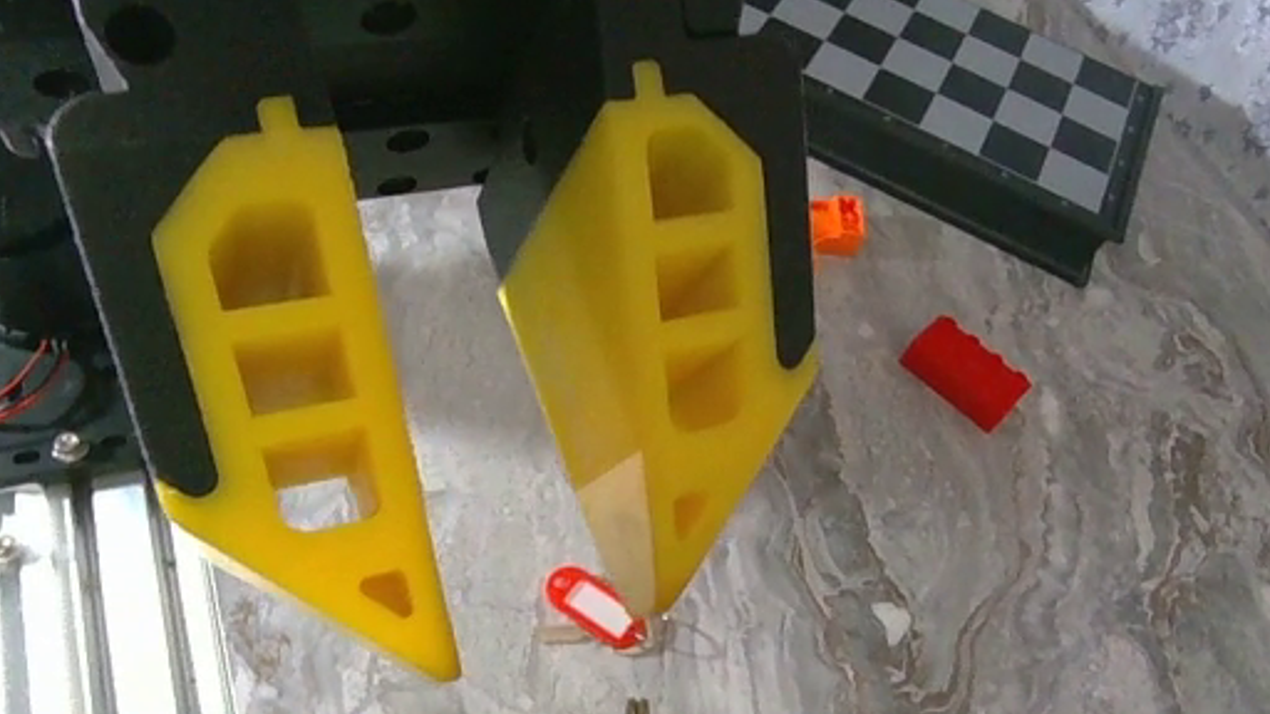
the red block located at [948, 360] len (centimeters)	6.2
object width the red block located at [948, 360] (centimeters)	3.5
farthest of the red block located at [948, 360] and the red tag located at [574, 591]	red block
